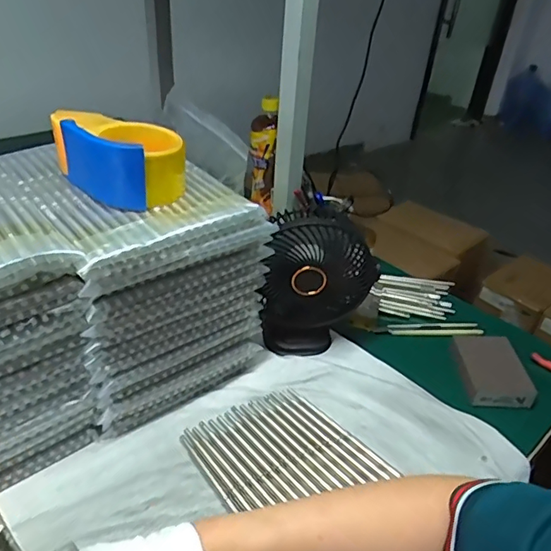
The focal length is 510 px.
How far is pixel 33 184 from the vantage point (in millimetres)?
498

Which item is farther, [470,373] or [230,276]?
[470,373]

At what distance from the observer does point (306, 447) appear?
20.06 inches

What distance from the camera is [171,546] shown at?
306 millimetres

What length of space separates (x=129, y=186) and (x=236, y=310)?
0.558 feet

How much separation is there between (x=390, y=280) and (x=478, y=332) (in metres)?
0.144

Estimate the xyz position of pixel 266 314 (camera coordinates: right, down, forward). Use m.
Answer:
(-0.012, 0.050, 0.637)

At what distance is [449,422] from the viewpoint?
52.6cm

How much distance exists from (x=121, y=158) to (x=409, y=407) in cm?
38.6

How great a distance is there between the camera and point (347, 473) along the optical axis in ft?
1.589

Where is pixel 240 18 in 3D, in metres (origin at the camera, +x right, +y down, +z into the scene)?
(-0.056, -0.409, 0.804)

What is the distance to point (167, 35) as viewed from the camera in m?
0.900

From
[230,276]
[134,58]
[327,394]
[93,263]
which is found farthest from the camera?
[134,58]

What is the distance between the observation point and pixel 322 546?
13.07 inches

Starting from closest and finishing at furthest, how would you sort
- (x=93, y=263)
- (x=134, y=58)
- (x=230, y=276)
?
(x=93, y=263) → (x=230, y=276) → (x=134, y=58)

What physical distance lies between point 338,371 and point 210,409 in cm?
15.3

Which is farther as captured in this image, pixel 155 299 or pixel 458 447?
pixel 458 447

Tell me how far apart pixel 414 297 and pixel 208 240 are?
378 mm

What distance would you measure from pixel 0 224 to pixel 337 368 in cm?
37.8

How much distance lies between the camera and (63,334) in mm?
435

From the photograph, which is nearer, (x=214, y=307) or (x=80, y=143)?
(x=80, y=143)

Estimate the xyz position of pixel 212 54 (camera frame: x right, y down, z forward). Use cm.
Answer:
(-10.9, -38.3, 87.6)

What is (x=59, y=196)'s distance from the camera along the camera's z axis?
47.9 cm
